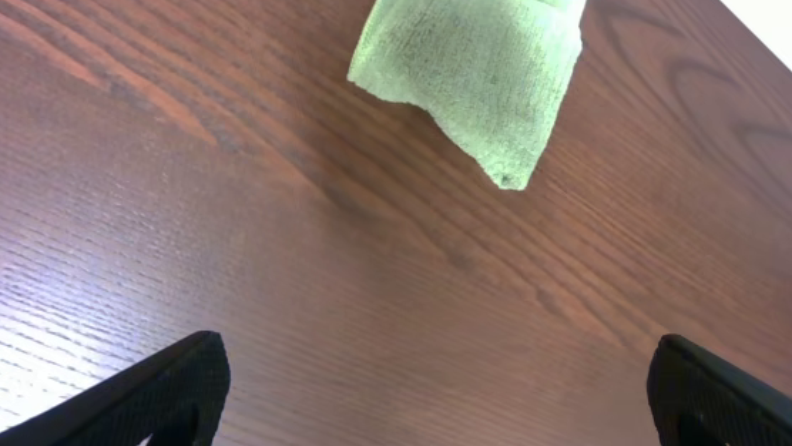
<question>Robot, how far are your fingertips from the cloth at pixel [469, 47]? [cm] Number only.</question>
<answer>23.6</answer>
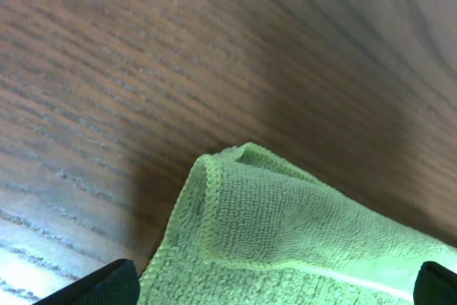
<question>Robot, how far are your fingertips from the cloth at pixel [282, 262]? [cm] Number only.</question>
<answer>3.8</answer>
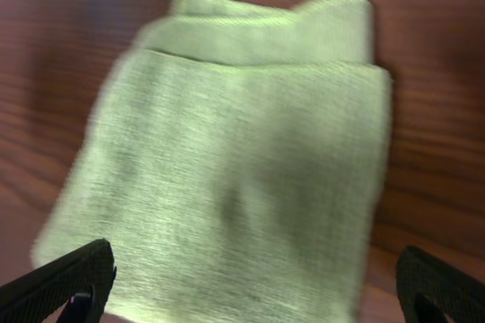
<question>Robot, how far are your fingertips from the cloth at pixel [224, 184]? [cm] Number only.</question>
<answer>7.5</answer>
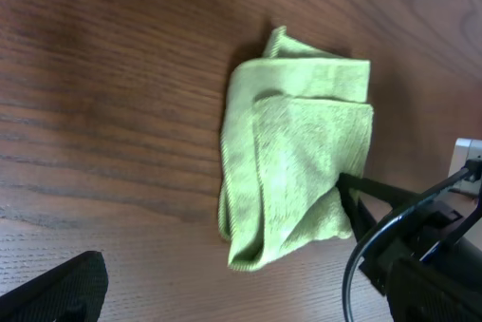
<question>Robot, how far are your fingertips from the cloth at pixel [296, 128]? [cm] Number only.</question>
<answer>18.1</answer>
